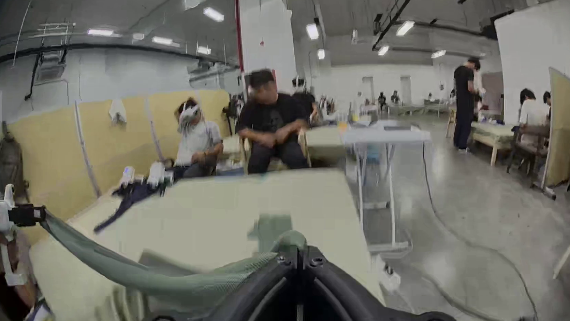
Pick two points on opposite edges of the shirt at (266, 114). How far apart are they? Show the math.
Real size ≈ 52.8 cm
Endpoints: (237, 122), (301, 106)
Size in pixels = √((301 - 237)² + (122 - 106)²) = 66 px
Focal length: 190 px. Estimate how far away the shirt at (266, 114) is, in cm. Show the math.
Distance from the camera = focal length × real size / size in pixels = 190 × 52.8 / 66 = 152.0 cm
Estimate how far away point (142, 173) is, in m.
1.749
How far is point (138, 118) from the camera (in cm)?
169.2
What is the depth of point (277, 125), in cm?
145.8
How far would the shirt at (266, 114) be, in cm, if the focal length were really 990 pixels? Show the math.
Distance from the camera = focal length × real size / size in pixels = 990 × 52.8 / 66 = 792.0 cm
